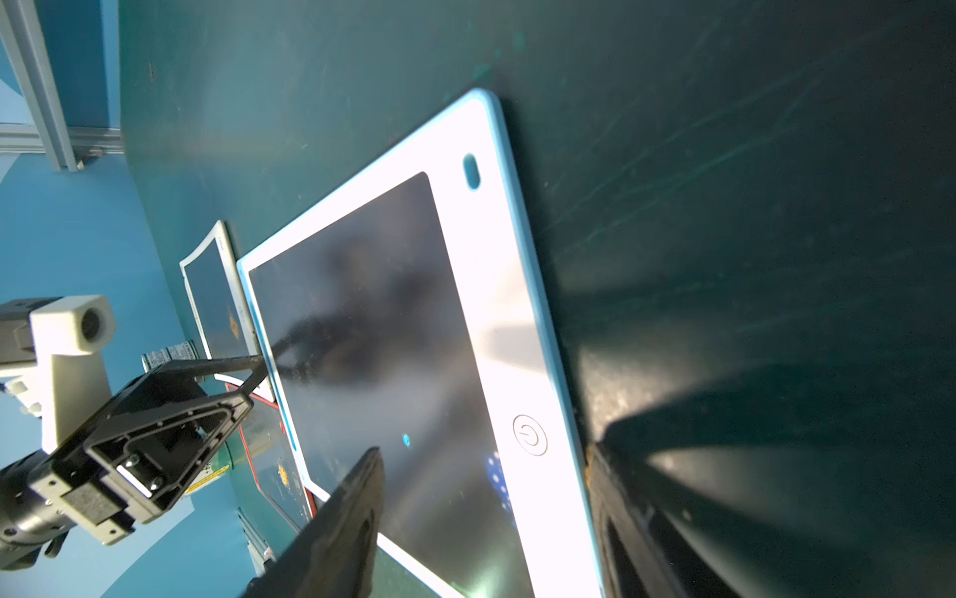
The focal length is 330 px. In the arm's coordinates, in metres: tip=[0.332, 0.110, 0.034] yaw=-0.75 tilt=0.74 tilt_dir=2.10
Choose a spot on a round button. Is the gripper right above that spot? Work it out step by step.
Round button: pixel (529, 434)
Spot straight below the gripper: (519, 437)
Offset right in the image: about 0.003 m
Offset up in the image: about 0.003 m
Image right, in the arm's axes = (cos(yaw), sin(yaw)) = (cos(-0.75), sin(-0.75)) = (0.732, -0.682)
Image up, in the arm's axes = (-sin(yaw), cos(yaw)) = (0.682, 0.732)
Move = offset right * image right + offset up * image up = 0.003 * (0.732, -0.682) + 0.003 * (0.682, 0.732) = (0.004, 0.000) m
Target = tip + move = (0.332, 0.110) + (0.004, 0.000) = (0.336, 0.110) m
Distance to move = sqrt(0.004^2 + 0.000^2) = 0.004 m
Lined up (within 0.02 m)? 0.004 < 0.02, so yes
